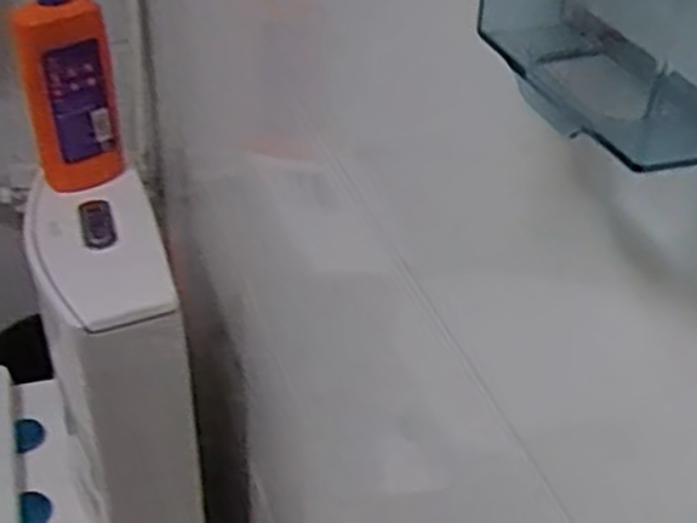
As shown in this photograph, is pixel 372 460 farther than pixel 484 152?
No

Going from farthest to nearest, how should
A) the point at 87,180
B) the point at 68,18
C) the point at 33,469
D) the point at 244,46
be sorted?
the point at 244,46, the point at 33,469, the point at 87,180, the point at 68,18

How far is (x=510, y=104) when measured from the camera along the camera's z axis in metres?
1.477

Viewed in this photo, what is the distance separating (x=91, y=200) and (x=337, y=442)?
48.4cm

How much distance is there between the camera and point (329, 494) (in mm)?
1282

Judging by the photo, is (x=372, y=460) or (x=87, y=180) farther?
(x=372, y=460)

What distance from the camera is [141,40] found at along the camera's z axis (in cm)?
154.3

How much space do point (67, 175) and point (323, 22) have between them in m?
0.516

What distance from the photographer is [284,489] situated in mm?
1316

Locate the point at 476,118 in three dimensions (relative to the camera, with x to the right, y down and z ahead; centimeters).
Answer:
(20.9, -23.2, 150.4)

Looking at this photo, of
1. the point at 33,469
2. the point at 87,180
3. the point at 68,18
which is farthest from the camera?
the point at 33,469

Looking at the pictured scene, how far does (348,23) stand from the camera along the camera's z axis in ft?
4.597

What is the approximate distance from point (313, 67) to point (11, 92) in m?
0.489

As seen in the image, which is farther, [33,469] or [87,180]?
[33,469]

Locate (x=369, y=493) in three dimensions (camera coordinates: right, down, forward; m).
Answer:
(0.028, 0.313, 1.249)

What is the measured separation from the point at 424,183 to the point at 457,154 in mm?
82

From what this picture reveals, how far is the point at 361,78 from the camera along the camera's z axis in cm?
148.4

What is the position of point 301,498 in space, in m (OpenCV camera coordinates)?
(-0.067, 0.333, 1.302)

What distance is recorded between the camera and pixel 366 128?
1563 millimetres

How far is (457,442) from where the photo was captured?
1.190m

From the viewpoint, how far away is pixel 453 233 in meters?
1.632

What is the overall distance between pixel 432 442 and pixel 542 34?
3.157 feet

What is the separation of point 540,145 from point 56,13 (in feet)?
2.670
